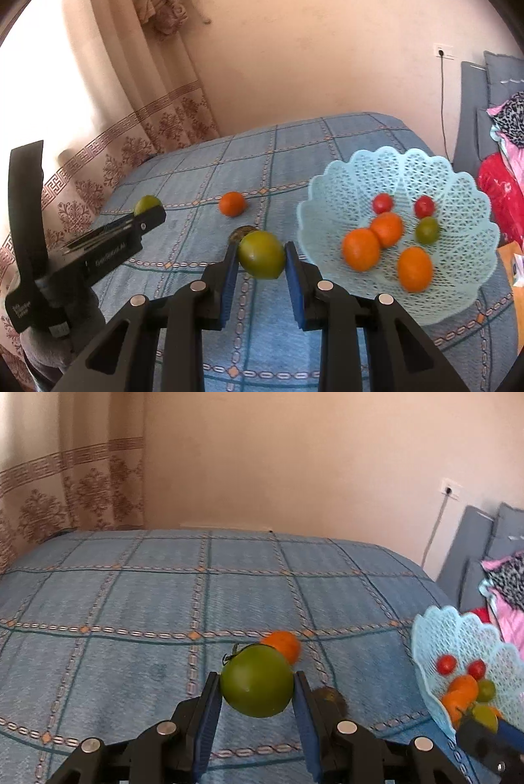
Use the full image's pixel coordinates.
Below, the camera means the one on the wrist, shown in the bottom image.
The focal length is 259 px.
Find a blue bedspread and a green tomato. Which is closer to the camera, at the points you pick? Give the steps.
Blue bedspread: pixel (112, 638), depth ≈ 24.2 cm
Green tomato: pixel (257, 686), depth ≈ 10.8 cm
Comparison: 10.8 < 24.2
Closer: green tomato
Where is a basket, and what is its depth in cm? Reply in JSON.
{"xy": [432, 638], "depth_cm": 26.7}
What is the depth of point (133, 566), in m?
0.345
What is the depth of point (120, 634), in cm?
24.8
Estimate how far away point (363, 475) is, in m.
0.985
